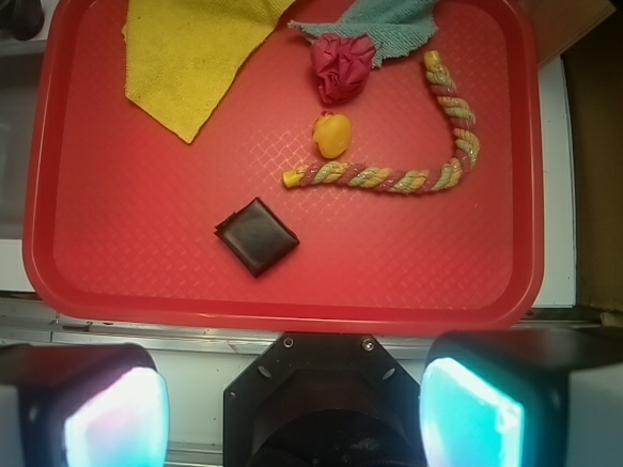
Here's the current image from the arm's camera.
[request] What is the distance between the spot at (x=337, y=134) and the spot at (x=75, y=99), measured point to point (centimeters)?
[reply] Looks like 22.1 cm.
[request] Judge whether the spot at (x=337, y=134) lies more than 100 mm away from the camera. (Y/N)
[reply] Y
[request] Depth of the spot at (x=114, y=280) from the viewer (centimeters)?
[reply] I'd say 26.5 cm.
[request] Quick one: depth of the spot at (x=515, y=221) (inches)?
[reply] I'd say 11.3 in.
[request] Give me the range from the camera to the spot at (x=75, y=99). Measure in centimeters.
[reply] I'd say 27.3 cm.
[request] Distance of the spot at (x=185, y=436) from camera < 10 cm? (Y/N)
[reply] N
